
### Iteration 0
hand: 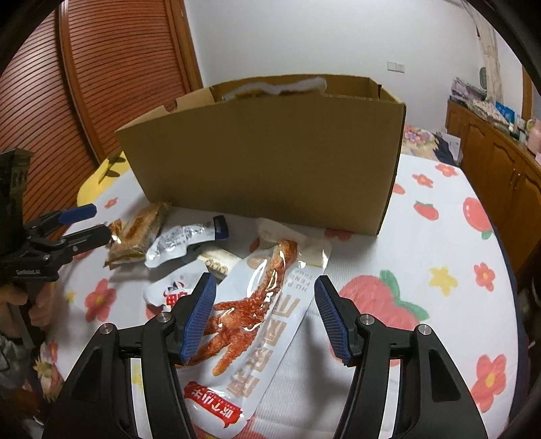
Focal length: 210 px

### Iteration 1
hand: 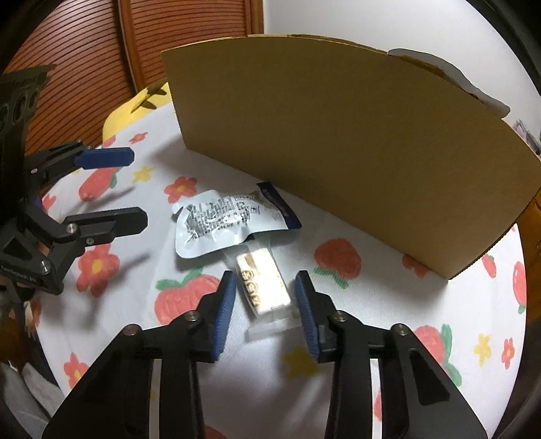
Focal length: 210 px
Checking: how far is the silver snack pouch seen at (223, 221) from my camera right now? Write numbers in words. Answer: Thirteen centimetres.
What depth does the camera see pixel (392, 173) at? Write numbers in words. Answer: Ten centimetres.
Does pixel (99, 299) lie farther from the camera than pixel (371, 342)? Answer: Yes.
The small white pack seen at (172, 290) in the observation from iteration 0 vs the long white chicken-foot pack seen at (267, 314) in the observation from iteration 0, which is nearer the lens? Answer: The long white chicken-foot pack.
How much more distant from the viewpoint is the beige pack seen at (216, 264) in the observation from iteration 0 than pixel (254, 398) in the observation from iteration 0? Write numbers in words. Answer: Seven centimetres.
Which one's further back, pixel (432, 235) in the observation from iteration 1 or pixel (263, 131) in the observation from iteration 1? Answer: Pixel (263, 131) in the observation from iteration 1.
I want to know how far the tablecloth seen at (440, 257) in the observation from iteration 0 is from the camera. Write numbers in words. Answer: Fourteen centimetres.
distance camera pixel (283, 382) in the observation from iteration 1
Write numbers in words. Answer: Nine centimetres.
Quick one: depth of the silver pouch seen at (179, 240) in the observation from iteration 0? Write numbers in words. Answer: Eighteen centimetres.
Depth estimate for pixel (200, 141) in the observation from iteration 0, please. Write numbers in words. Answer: Seventeen centimetres.
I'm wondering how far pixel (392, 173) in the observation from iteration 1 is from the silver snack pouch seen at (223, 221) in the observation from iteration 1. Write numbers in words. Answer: Eleven centimetres.
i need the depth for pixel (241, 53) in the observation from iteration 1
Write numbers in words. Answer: Ten centimetres.
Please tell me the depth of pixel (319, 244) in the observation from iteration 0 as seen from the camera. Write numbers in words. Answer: Eighteen centimetres.
